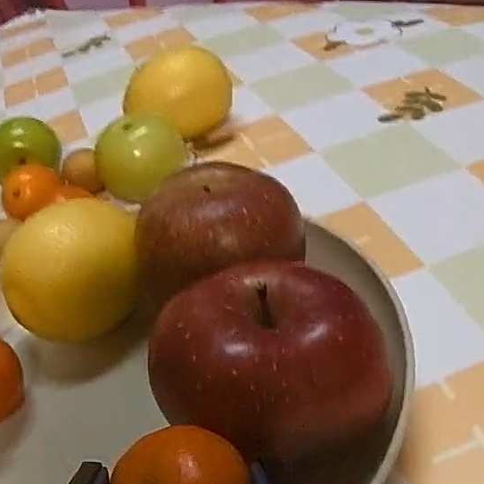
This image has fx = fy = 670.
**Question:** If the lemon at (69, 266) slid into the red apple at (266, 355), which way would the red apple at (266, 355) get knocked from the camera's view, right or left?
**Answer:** right

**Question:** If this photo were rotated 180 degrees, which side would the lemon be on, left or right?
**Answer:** right

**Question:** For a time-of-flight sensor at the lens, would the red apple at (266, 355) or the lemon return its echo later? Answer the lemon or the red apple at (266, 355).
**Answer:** the lemon

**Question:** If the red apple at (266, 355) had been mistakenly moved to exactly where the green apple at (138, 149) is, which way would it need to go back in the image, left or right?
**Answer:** right

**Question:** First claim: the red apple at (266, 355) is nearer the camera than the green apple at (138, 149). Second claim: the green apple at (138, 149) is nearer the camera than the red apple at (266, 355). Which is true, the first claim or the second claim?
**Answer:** the first claim

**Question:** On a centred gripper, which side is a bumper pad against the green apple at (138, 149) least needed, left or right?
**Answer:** right

